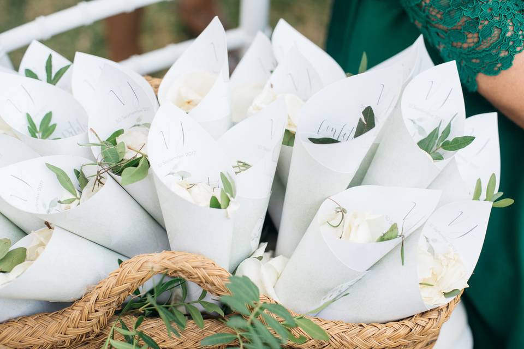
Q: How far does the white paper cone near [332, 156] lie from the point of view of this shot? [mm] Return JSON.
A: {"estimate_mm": 513}
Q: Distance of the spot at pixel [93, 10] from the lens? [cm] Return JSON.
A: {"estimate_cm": 72.0}
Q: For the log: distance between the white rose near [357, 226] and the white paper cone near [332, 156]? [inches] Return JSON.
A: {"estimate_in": 2.2}
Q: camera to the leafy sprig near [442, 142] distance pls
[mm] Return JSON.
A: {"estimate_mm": 553}
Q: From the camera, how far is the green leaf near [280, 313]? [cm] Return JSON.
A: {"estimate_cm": 47.8}
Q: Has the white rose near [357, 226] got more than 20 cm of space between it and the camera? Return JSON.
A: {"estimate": true}
